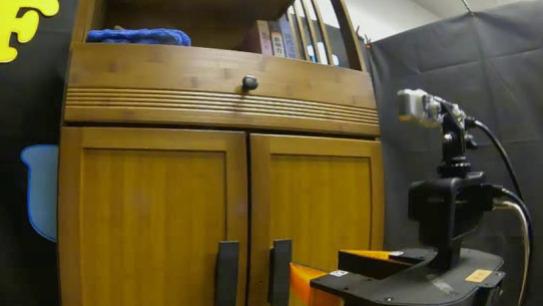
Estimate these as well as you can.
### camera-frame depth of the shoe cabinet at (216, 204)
47.6 cm

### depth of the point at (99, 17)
68.1 cm

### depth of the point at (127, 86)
44.7 cm

